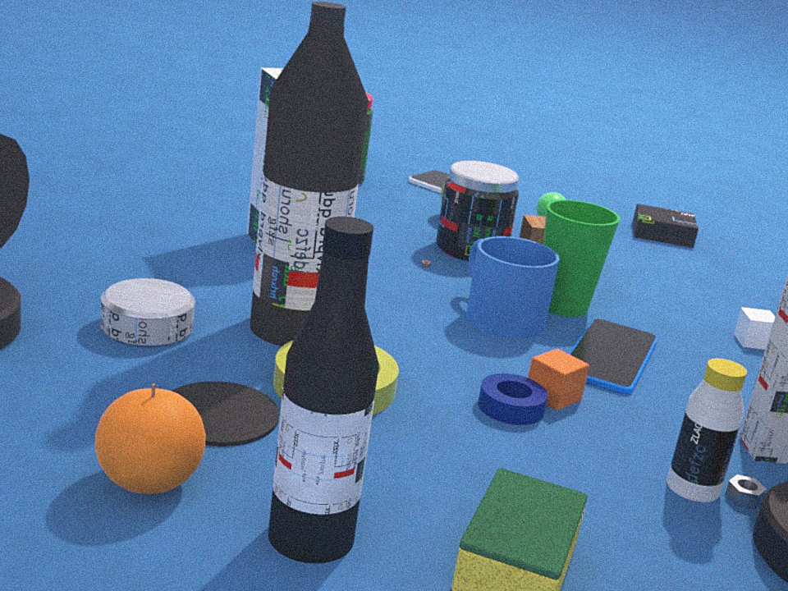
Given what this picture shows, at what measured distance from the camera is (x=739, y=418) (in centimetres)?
82.4

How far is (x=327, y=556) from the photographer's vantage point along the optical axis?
0.71 meters

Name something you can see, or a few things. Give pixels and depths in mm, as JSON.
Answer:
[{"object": "box", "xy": [665, 226], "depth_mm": 1427}]

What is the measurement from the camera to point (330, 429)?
2.204 feet

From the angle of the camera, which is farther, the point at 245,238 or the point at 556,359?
the point at 245,238

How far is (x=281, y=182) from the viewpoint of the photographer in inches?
37.18

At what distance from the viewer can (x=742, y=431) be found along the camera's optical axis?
3.110 ft

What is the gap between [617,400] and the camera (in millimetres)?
992

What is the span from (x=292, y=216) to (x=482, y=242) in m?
0.24

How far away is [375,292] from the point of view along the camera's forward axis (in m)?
1.15

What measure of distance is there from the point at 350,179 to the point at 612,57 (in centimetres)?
200.5

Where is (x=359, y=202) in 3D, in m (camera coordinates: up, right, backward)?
(0.125, -0.046, -1.423)

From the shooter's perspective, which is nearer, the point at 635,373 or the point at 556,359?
the point at 556,359

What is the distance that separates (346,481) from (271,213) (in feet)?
1.12

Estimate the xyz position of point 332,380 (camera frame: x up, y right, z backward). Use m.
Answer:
(-0.053, -0.038, -0.658)

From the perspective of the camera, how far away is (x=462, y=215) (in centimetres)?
125.0

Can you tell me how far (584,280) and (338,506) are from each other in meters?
0.52
